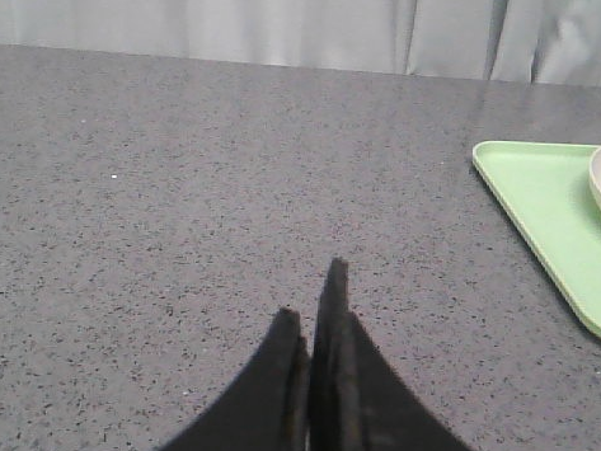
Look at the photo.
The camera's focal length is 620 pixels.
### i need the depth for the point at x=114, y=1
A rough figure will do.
~27 inches

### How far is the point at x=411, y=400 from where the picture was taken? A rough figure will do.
~3 inches

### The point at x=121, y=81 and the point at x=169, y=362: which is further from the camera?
the point at x=121, y=81

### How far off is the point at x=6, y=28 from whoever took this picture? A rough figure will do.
~27 inches

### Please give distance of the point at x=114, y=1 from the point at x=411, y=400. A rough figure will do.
~27 inches

